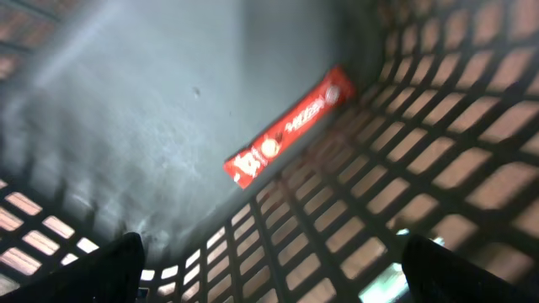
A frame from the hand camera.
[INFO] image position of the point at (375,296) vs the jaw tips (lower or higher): lower
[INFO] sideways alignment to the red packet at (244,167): left 2.8 cm
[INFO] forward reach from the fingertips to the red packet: 18.0 cm
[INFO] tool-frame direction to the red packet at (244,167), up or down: down
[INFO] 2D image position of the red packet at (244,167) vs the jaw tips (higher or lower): higher
